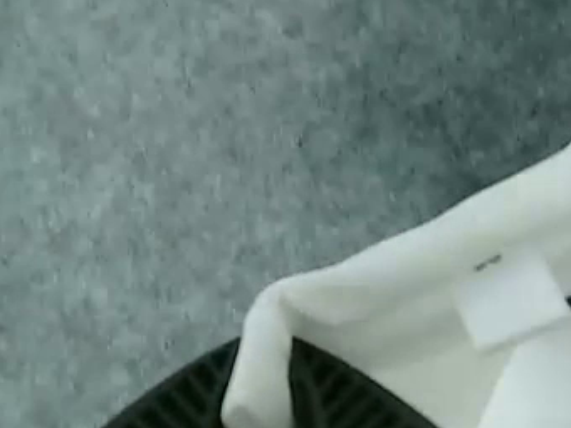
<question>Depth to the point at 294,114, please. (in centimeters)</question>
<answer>23.2 cm</answer>
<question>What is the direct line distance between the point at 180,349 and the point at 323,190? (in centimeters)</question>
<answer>6.7 cm</answer>
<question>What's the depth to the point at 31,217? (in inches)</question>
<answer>10.2 in</answer>
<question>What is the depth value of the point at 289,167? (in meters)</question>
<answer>0.231 m</answer>
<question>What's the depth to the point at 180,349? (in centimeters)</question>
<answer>23.6 cm</answer>
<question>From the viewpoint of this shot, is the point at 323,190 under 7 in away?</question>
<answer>no</answer>
